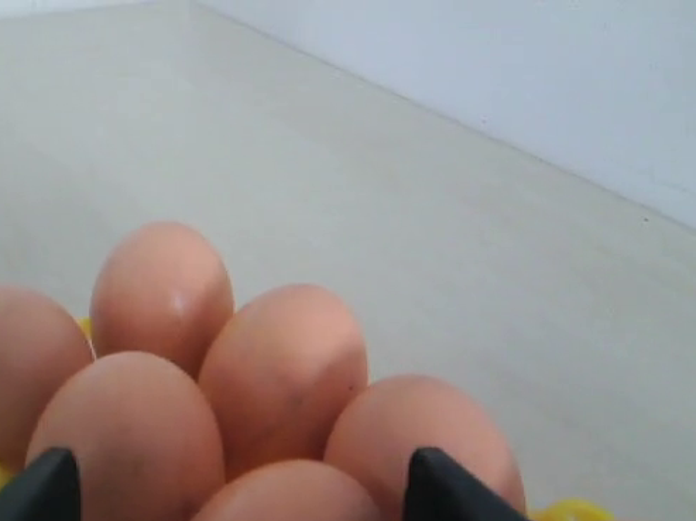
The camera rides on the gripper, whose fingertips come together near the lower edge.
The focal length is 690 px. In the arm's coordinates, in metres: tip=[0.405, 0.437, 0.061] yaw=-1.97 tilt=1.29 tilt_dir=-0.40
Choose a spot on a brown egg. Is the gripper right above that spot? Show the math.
Brown egg: pixel (0, 349)
Spot straight below the gripper: (247, 495)
Offset right in the image: about -0.057 m
Offset up in the image: about 0.049 m
Image right, in the arm's axes = (cos(yaw), sin(yaw)) = (cos(-1.97), sin(-1.97)) = (-0.389, -0.921)
Image up, in the arm's axes = (-sin(yaw), cos(yaw)) = (0.921, -0.389)
Move = offset right * image right + offset up * image up = -0.057 * (-0.389, -0.921) + 0.049 * (0.921, -0.389) = (0.067, 0.033) m
Target = tip + move = (0.405, 0.437) + (0.067, 0.033) = (0.472, 0.470) m
Length of the move = sqrt(0.067^2 + 0.033^2) = 0.075 m
Lined up (within 0.02 m)? 0.075 >= 0.02, so no
